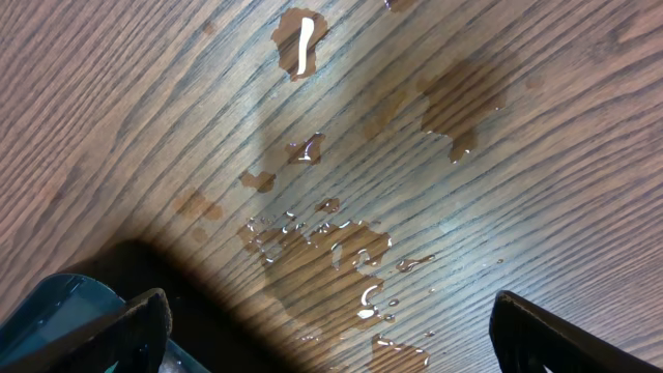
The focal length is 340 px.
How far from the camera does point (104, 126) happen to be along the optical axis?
174 millimetres

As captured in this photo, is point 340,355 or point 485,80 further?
point 340,355

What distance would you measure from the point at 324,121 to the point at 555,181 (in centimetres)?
11.9

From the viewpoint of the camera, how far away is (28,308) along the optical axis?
0.17 meters

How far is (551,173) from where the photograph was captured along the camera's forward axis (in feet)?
0.54

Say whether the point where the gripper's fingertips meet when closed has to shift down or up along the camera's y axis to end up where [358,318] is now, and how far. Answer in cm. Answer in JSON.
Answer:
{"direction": "down", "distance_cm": 4.7}

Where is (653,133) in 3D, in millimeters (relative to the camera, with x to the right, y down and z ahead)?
(151, -24, 155)

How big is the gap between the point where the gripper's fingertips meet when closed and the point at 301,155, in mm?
92

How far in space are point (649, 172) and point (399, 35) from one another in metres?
0.14

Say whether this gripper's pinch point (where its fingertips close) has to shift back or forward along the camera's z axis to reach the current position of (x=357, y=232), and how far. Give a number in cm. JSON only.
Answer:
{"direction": "forward", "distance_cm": 9.0}

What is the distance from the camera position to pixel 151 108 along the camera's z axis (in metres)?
0.17

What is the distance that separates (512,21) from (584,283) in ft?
0.48

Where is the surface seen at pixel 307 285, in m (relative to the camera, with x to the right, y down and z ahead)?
(-0.013, 0.059, 0.199)

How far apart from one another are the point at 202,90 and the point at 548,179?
177 millimetres

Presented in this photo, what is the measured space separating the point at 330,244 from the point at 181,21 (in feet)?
0.44

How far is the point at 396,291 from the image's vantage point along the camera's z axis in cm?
19.6

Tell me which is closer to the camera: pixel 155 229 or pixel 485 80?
pixel 485 80

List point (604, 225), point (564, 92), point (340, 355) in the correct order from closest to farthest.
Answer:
point (564, 92)
point (604, 225)
point (340, 355)

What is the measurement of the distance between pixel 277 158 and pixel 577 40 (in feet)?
0.48

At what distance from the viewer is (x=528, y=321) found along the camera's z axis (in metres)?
0.08

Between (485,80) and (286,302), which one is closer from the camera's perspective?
(485,80)

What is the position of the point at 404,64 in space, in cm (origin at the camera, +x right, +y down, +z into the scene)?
(3.5, -5.5, 15.3)

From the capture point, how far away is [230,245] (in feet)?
0.63

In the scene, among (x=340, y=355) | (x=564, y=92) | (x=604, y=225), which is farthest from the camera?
(x=340, y=355)

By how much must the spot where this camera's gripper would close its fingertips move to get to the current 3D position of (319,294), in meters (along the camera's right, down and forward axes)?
(-0.005, 0.031, 0.106)

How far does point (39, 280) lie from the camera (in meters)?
0.21

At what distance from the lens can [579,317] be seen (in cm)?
19.3
